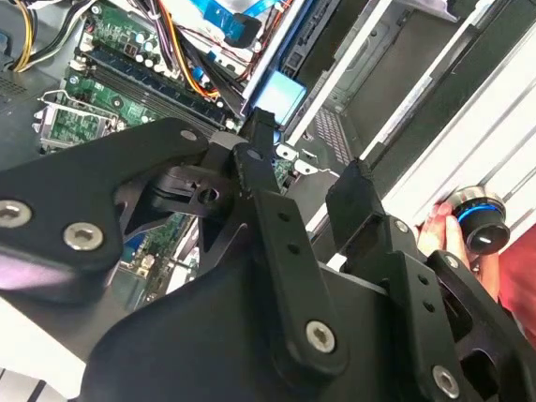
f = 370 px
The breadth of the dark round knob @ (479, 210) is about 0.054 m.
The dark round knob @ (479, 210) is at a depth of 0.411 m.
